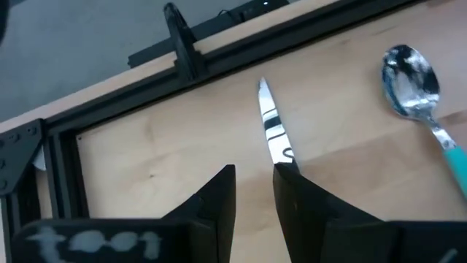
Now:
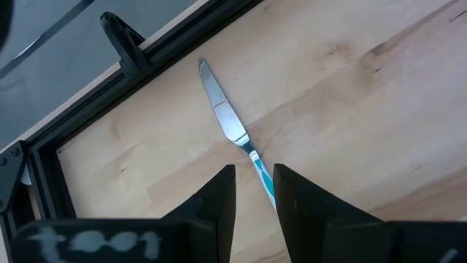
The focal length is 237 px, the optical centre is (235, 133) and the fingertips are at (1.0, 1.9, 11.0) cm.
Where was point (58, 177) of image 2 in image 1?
[75, 167]
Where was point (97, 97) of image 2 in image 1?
[138, 92]
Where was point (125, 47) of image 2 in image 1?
[187, 48]
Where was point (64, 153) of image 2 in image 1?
[85, 141]
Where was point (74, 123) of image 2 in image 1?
[106, 113]
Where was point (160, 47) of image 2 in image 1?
[222, 55]
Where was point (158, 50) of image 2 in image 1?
[219, 59]
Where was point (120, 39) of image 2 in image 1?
[182, 37]
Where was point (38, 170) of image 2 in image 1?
[56, 156]
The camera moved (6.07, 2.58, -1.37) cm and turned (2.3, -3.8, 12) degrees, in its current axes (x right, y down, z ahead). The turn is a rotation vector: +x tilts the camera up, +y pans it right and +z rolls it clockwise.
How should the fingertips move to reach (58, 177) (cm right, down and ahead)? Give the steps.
Same point in image 1: (75, 167)
Lens distortion: small
Without the rotation = (75, 167) rotated by (-2.3, 3.8, -12) degrees = (107, 205)
Disparity in x = 107 - 58 = 49 px
Pixels from centre = 107 - 235 = -128 px
Depth = (focal length * move right - pixels from centre * move ahead) / disparity = (237 * 6.07 - (-128) * (-1.37)) / 49 = (1438.59 - 175.36) / 49 = 1263.23 / 49 = 25.8 cm
Right of the camera ≈ -19.6 cm
Down from the camera ≈ 4.9 cm
From the fingertips = (right, down, depth) - fingertips = (-19.6, 4.9, 25.8) - (1.0, 1.9, 11.0) = (-20.6, 3.0, 14.8) cm
Between the fingers? no
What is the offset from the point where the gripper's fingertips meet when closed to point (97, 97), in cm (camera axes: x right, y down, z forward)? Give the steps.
Same point in image 1: (138, 92)
Lens distortion: small
Without the rotation = (138, 92) rotated by (-2.3, 3.8, -12) degrees = (151, 121)
Disparity in x = 151 - 97 = 54 px
Pixels from centre = 151 - 235 = -84 px
Depth = (focal length * move right - pixels from centre * move ahead) / disparity = (237 * 6.07 - (-84) * (-1.37)) / 54 = (1438.59 - 115.08) / 54 = 1323.51 / 54 = 24.5 cm
Right of the camera = (x - centre x) * depth / focal length = (97 - 235) * 24.5 / 237 = -14.3 cm
Down from the camera = (y - centre y) * depth / focal length = (97 - 133) * 24.5 / 237 = -3.7 cm
From the fingertips = (right, down, depth) - fingertips = (-14.3, -3.7, 24.5) - (1.0, 1.9, 11.0) = (-15.3, -5.6, 13.5) cm
Between the fingers? no
